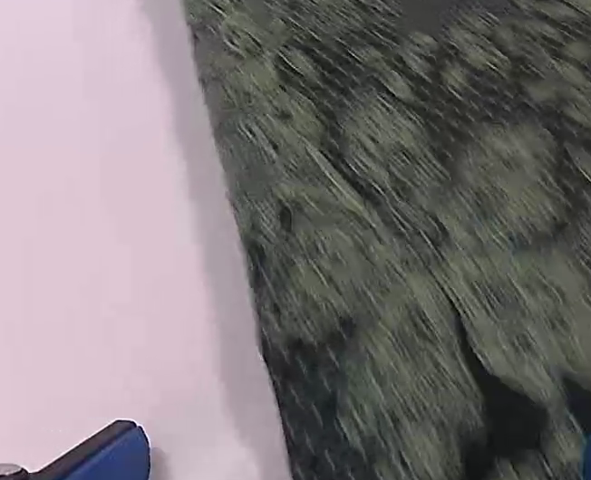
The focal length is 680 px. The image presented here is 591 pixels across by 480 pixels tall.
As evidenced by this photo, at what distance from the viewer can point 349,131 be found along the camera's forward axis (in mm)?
210

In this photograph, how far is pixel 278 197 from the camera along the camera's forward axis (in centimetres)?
19.3

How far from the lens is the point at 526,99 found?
22.3cm

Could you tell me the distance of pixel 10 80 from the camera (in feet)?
0.74

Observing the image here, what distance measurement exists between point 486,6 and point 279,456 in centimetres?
19.4

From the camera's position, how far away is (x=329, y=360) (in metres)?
0.16

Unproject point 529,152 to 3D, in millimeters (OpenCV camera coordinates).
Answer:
(74, -29, 208)

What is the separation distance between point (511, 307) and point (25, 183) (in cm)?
14.6

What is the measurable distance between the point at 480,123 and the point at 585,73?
57mm

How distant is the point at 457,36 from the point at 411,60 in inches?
0.99

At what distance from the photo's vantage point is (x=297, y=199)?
0.19 metres

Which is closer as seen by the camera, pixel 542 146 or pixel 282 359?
pixel 282 359

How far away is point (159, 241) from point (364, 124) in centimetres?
7.5

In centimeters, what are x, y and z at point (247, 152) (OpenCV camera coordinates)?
(-1.4, -2.6, 20.3)

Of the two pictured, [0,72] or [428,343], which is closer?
[428,343]

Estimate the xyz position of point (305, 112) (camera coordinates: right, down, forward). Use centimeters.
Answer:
(0.3, -4.0, 21.4)

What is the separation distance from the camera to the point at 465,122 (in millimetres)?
215

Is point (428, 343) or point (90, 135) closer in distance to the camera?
point (428, 343)

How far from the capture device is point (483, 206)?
0.19 meters

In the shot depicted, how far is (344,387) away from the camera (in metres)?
0.16

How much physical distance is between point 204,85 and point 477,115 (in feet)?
0.30
